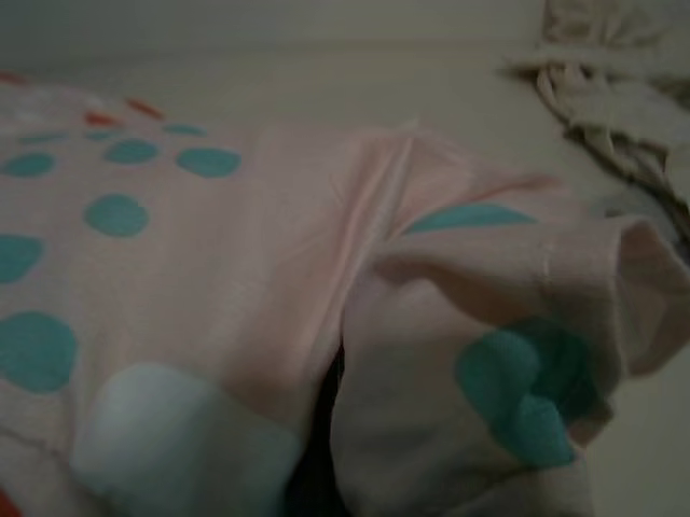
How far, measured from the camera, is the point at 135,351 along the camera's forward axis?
7.1 cm

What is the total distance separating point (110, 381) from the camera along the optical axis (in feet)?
0.231

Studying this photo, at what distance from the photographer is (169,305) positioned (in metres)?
0.073

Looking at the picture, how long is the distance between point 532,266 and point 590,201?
0.581 m

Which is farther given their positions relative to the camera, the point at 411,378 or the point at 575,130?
the point at 575,130

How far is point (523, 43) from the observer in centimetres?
87.6

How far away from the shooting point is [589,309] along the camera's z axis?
61 mm

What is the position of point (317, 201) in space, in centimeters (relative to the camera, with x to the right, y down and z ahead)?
(-0.6, -1.1, 9.2)

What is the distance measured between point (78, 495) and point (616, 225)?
9.5cm

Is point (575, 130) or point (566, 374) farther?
point (575, 130)

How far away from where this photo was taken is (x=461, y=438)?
6.9 cm

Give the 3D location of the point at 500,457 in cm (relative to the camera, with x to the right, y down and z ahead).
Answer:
(2.4, 3.1, 6.8)

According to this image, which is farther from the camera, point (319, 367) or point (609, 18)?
point (609, 18)

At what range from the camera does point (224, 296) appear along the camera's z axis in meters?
0.075

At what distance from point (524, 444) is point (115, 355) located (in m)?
0.066

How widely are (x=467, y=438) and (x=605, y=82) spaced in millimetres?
783

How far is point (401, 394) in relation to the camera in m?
0.069

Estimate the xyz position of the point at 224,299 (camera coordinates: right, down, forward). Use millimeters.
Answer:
(-20, 8, 74)

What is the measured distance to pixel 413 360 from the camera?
0.227 feet

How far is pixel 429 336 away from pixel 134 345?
0.156ft

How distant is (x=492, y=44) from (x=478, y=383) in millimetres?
960
